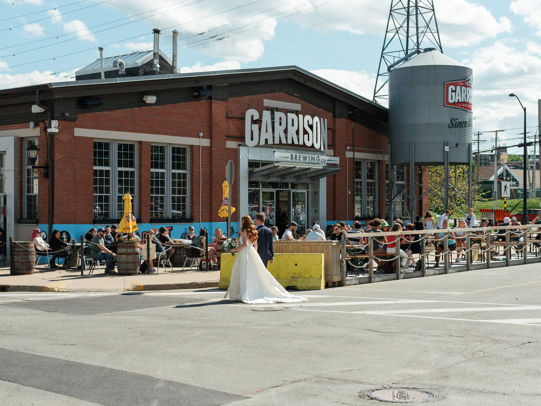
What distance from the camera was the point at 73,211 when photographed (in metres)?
20.2

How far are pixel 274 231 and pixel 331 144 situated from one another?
1098 cm

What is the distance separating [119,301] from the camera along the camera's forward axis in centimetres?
1260

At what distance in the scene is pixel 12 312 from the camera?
10941mm

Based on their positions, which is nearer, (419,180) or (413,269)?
(413,269)

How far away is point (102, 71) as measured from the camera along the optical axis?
1112 inches

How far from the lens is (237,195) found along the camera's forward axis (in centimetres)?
2475

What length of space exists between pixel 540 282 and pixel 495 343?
8.49 m

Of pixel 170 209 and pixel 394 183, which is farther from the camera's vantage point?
pixel 394 183

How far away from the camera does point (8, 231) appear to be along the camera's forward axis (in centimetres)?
2067

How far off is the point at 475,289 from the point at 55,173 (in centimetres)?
1289

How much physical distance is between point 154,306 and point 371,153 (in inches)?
809

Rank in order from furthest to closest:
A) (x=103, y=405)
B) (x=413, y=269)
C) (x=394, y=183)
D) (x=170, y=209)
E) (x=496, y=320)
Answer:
(x=394, y=183)
(x=170, y=209)
(x=413, y=269)
(x=496, y=320)
(x=103, y=405)

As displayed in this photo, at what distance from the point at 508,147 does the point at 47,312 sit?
48.3 m

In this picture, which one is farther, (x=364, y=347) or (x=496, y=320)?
(x=496, y=320)

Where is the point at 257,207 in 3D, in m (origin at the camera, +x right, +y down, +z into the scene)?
(-0.52, 0.17, 25.89)

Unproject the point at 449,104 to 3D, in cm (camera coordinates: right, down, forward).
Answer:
(828, -454, 2927)

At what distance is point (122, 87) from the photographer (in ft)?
68.9

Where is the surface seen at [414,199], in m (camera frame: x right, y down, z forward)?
(6.86, -0.16, 30.02)

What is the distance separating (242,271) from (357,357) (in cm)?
539

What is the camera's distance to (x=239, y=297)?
12717mm

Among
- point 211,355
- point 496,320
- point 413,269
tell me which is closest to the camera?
point 211,355

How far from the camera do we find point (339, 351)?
7.76 m
